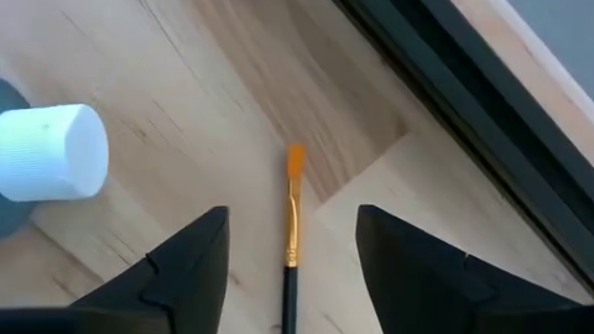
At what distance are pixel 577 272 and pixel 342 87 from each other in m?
0.104

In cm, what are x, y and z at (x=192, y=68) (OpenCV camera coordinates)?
(-3.6, -3.4, 13.4)

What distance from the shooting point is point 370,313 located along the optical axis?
0.147 m

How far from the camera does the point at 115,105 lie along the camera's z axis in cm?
13.5

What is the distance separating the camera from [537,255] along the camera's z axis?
14.6 centimetres

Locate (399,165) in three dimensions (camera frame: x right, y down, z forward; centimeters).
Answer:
(3.4, -0.1, 14.0)

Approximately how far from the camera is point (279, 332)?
147 millimetres

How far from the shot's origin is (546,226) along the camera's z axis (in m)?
0.136

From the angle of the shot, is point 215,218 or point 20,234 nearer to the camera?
point 215,218

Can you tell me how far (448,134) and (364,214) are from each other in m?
0.053

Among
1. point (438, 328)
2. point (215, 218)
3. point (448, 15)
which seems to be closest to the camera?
point (438, 328)

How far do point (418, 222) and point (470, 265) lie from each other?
2.70 inches

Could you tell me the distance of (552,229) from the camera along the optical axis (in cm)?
13.4

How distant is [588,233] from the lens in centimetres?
13.4

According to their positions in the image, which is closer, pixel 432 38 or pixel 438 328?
pixel 438 328

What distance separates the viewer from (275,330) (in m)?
0.147

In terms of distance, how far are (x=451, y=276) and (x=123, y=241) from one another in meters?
0.113

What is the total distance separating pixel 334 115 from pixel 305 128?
0.035 feet

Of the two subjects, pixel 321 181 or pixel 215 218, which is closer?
pixel 215 218

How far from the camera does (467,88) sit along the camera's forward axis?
12.6cm

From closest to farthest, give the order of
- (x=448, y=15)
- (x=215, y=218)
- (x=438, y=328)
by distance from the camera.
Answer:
1. (x=438, y=328)
2. (x=215, y=218)
3. (x=448, y=15)

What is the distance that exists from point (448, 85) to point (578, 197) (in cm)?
5.3

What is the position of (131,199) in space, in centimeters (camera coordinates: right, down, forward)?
(-5.9, 1.2, 13.9)
